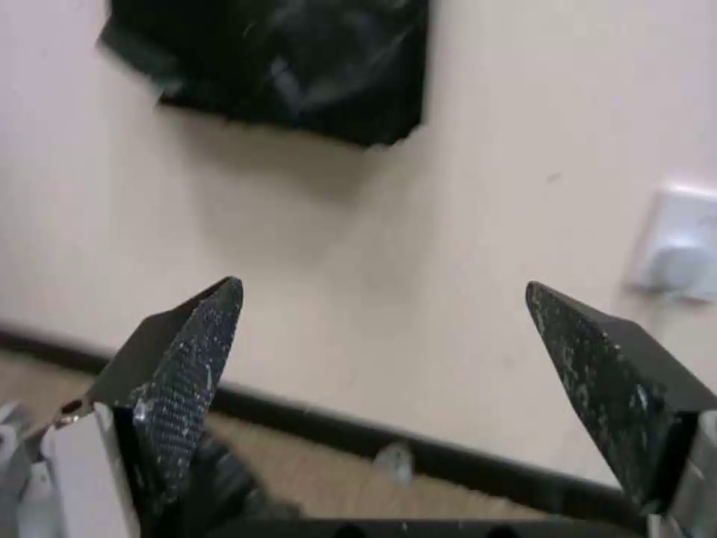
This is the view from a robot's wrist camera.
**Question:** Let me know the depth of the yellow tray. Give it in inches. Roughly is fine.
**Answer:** I don't see any yellow tray in this image.

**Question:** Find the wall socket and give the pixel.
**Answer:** (680, 247)

